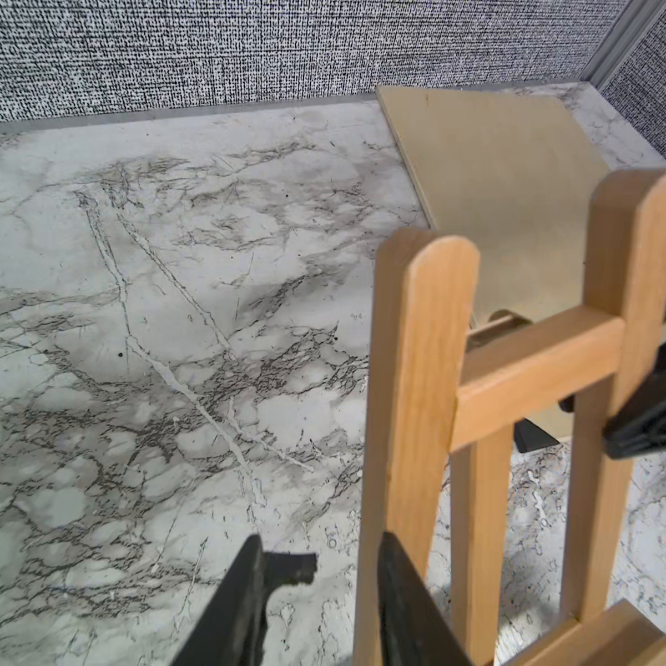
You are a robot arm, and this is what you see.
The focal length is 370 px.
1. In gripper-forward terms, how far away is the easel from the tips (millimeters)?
approx. 11 mm
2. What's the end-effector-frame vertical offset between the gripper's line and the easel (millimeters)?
36 mm up
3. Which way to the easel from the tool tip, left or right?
right
